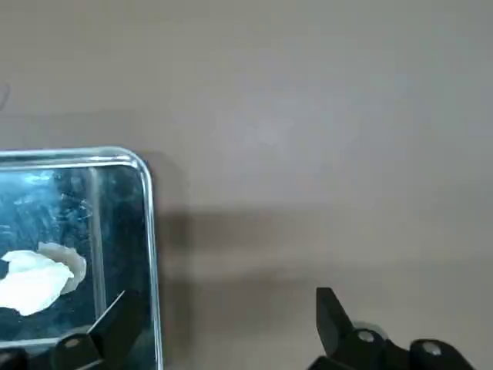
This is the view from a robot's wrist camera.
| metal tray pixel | (x=45, y=208) |
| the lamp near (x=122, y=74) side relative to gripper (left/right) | not visible |
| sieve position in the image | no sieve in view |
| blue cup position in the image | no blue cup in view |
